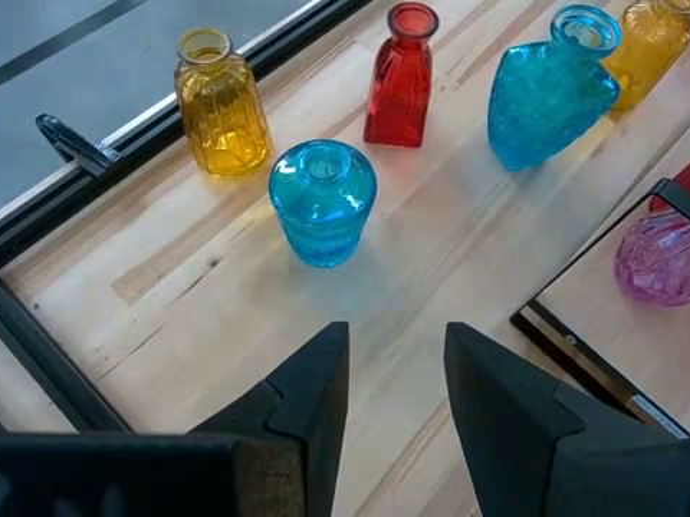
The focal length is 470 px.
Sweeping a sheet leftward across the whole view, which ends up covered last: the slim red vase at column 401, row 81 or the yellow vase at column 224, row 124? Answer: the yellow vase
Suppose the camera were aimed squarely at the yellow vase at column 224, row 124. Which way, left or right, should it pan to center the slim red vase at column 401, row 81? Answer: right
